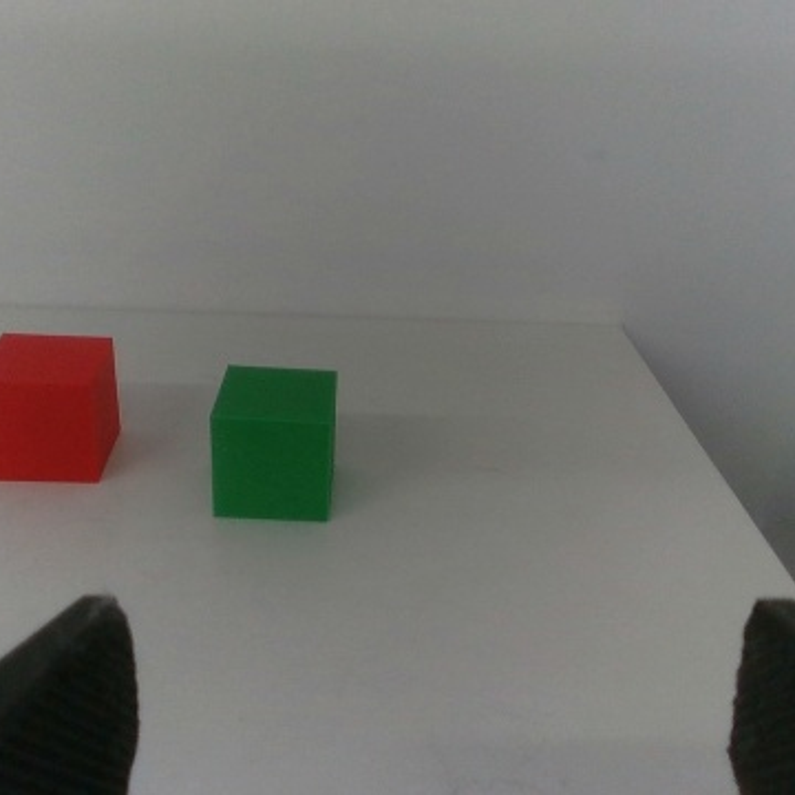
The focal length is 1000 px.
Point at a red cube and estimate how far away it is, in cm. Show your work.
Position in the image: (45, 407)
Edges: (43, 334), (43, 480)
Apparent size = 480 - 334 = 146 px
Actual size ~ 6.9 cm
Depth = focal length * actual size / apparent size = 1000 * 6.9 / 146 = 47.3 cm
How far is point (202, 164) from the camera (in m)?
0.601
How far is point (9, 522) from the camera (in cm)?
42.5
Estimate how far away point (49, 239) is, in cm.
61.2
